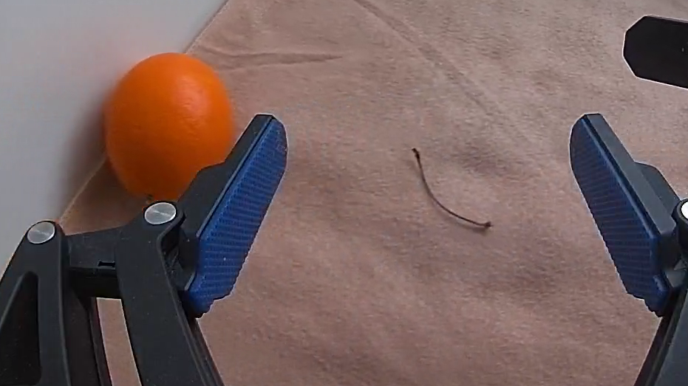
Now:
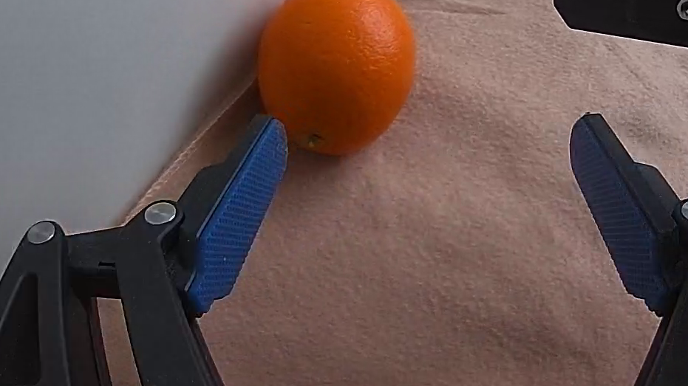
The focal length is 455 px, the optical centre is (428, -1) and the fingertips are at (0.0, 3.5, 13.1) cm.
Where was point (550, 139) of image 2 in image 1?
[374, 179]
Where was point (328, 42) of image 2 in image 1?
[155, 118]
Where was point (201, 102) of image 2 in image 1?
[60, 185]
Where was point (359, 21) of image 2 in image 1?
[176, 95]
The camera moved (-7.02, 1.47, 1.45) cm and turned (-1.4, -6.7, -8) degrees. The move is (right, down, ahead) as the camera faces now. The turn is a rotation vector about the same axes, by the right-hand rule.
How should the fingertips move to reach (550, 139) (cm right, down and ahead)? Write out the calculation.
Same point in image 1: (374, 179)
Lens distortion: too large to triangulate
Depth by eye ≈ 20.1 cm
Right of the camera ≈ 5.7 cm
Down from the camera ≈ 6.6 cm
Offset = (right, down, depth) - fingertips = (5.7, 6.6, 20.1) - (0.0, 3.5, 13.1) = (5.7, 3.1, 7.0) cm
Between the fingers? no
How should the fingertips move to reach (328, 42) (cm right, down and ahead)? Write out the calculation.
Same point in image 1: (155, 118)
Lens distortion: too large to triangulate
Depth by eye ≈ 15.8 cm
Right of the camera = (x - centre x) · depth / focal length = (328 - 428) · 15.8 / 455 = -3.5 cm
Down from the camera = (y - centre y) · depth / focal length = (42 - (-1)) · 15.8 / 455 = 1.5 cm
Offset = (right, down, depth) - fingertips = (-3.5, 1.5, 15.8) - (0.0, 3.5, 13.1) = (-3.5, -2.0, 2.7) cm
Between the fingers? no
